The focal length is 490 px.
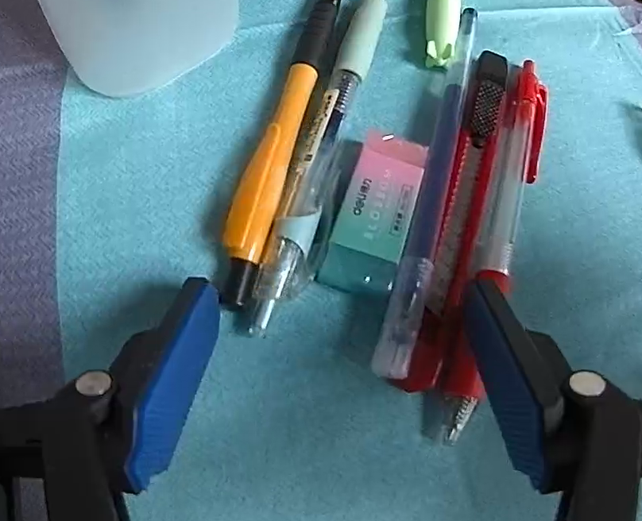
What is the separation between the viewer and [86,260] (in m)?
0.132

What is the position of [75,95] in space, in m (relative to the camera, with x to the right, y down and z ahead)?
(-0.086, -0.053, 0.146)

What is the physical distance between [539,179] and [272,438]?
0.119m

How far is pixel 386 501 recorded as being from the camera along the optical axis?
120mm

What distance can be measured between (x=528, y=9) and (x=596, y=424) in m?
0.182

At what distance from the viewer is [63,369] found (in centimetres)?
12.2

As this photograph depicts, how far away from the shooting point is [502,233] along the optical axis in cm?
13.5

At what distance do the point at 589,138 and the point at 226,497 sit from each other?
17.3cm

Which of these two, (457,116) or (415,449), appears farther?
(457,116)

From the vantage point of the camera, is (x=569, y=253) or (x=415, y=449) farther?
(x=569, y=253)

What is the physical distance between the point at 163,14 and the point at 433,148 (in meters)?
0.092

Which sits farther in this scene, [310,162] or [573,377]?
[310,162]

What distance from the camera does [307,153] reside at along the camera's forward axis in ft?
0.460

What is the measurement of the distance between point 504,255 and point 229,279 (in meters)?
0.077

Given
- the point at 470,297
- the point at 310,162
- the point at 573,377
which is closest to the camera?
the point at 573,377

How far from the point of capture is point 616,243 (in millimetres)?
149

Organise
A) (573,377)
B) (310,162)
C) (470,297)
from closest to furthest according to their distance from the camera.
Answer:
(573,377) → (470,297) → (310,162)

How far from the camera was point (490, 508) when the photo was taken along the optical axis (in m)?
0.120

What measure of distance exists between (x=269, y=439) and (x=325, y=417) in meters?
0.016

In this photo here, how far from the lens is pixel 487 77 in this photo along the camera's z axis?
0.154 meters

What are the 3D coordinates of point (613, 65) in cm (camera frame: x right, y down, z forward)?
(13.1, -8.1, 17.5)

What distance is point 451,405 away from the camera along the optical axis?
0.128m

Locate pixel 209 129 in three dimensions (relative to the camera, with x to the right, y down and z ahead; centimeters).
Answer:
(-3.6, -4.1, 14.8)
